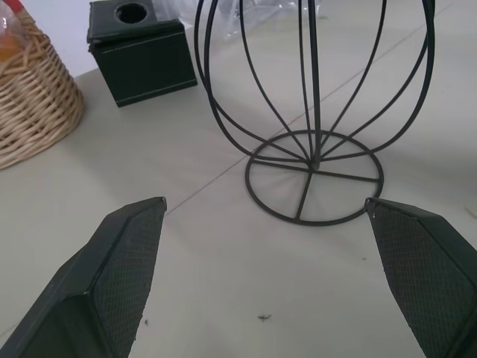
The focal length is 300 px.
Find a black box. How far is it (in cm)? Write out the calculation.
Position in the image: (141, 54)
Edges: (95, 57), (184, 35)
Span in pixels = sqrt((184 - 95)^2 + (57 - 35)^2) = 92 px
Physical span ≈ 11.4 cm
Depth = focal length * physical span / span in pixels = 300 * 11.4 / 92 = 37.2 cm
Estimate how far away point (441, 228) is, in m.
0.072
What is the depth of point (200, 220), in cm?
24.9
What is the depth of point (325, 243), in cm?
21.8
